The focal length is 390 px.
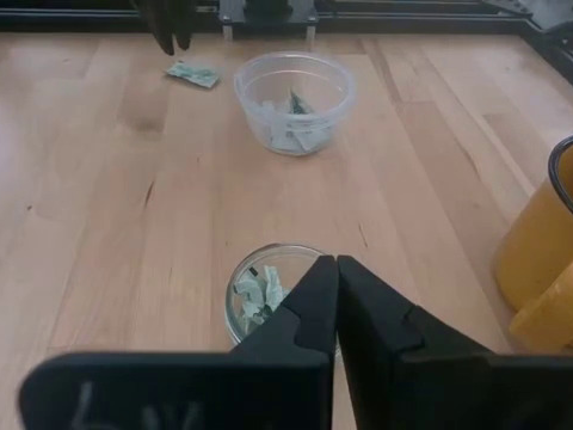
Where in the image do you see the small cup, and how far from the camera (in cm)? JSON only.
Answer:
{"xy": [262, 295], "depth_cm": 20.2}

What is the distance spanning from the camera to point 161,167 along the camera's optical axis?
0.328 m

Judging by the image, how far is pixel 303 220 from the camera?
0.973 feet

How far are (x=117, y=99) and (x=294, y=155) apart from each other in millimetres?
190

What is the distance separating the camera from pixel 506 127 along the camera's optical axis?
1.274 ft

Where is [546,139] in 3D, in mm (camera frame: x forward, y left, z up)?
(377, -261, 76)

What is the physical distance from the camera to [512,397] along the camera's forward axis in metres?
0.034

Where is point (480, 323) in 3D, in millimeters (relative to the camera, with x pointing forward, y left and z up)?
(244, -125, -70)

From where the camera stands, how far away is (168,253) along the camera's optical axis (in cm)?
27.2

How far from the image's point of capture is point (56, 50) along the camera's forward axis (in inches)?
17.44

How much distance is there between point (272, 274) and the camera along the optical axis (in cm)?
21.0

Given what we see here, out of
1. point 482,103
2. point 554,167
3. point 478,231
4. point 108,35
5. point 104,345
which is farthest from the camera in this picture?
point 108,35

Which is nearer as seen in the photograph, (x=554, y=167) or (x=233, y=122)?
(x=554, y=167)

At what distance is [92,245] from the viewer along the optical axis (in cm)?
27.4

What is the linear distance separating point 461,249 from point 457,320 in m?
0.061

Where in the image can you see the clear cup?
(293, 100)

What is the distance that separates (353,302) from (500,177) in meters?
0.316

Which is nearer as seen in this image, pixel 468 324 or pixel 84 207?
pixel 468 324

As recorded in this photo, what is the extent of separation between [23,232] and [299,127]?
0.216m
